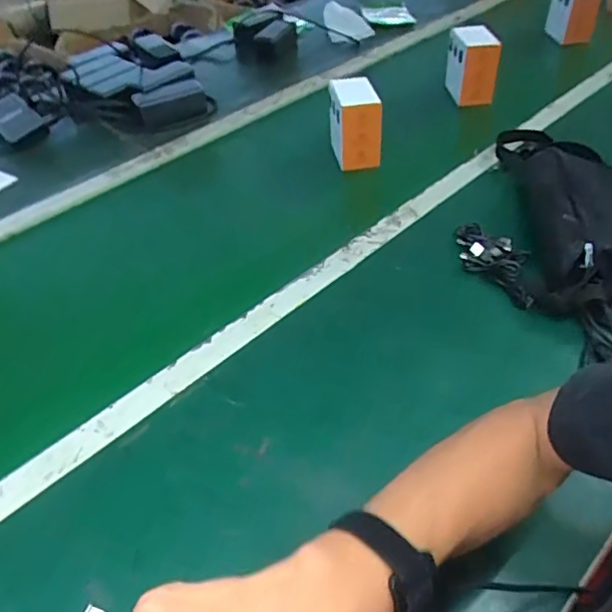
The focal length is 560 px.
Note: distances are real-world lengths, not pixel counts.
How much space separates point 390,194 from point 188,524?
742 mm

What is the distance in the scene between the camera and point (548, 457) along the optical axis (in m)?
0.399

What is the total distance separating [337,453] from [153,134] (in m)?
0.774

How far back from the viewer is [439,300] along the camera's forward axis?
69.0cm

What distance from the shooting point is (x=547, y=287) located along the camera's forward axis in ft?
2.162

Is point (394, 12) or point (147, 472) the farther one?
point (394, 12)

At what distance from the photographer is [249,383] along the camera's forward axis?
1.972ft

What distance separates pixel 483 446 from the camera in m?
0.377

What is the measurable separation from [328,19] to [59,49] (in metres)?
1.275

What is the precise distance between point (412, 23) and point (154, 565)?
136.6 cm

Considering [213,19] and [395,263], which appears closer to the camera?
[395,263]

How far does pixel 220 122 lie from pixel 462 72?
1.564ft

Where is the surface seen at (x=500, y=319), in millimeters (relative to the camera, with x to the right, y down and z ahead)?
(228, 16, 660)

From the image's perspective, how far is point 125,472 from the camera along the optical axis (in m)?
0.539

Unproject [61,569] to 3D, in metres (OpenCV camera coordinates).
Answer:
(-0.217, 0.234, 0.498)

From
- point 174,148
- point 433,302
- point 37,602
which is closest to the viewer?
point 37,602

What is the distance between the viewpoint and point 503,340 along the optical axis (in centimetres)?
64.2

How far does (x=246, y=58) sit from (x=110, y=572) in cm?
115.8

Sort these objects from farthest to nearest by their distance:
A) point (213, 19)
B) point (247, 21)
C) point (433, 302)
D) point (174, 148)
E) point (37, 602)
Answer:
1. point (213, 19)
2. point (247, 21)
3. point (174, 148)
4. point (433, 302)
5. point (37, 602)

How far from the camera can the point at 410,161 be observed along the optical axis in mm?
1187

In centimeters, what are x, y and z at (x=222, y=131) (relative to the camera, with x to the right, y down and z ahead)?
(-16.1, -33.5, 107.9)

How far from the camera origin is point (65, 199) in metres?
0.915

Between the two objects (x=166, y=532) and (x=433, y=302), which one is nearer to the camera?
(x=166, y=532)
